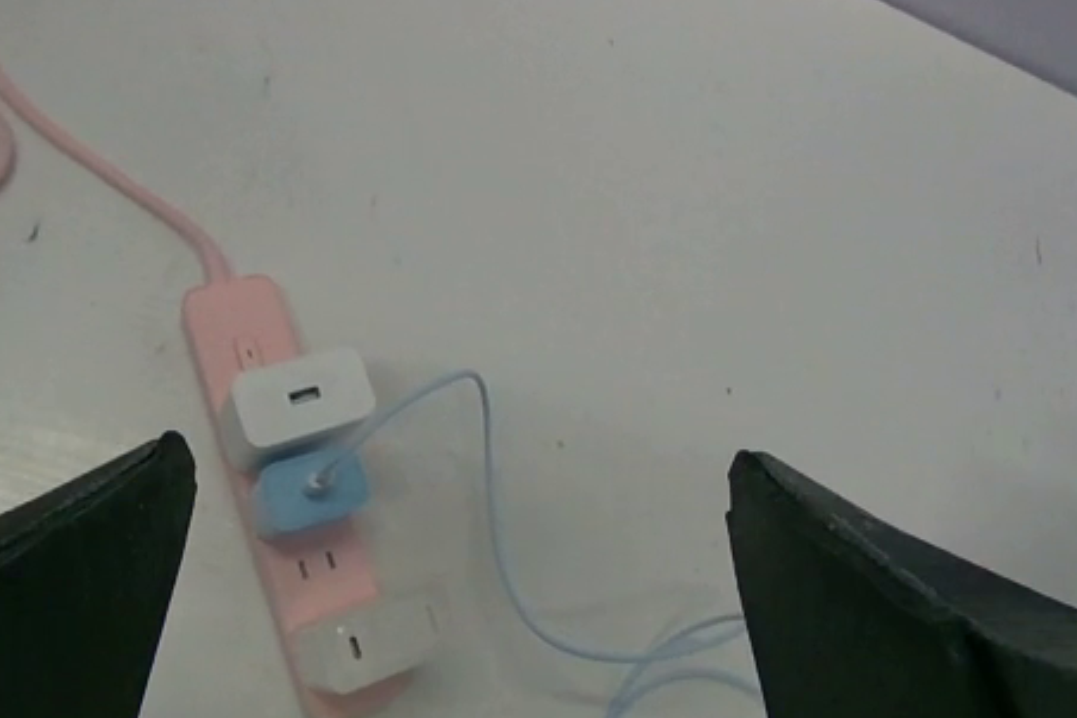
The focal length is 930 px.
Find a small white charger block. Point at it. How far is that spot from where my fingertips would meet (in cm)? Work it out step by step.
Where the fingertips would meet: at (458, 466), depth ≈ 14.9 cm
Small white charger block: at (286, 407), depth ≈ 36.7 cm
Ahead = object depth - fingertip depth = 36.7 - 14.9 = 21.8 cm
Right of the fingertips ≈ -7.6 cm
Down from the fingertips ≈ 0.3 cm
Distance = √(ahead² + right² + down²) = √(21.8² + (-7.6)² + 0.3²) = 23.1 cm
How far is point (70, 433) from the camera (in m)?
0.41
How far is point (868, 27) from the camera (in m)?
0.69
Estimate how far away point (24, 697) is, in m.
0.10
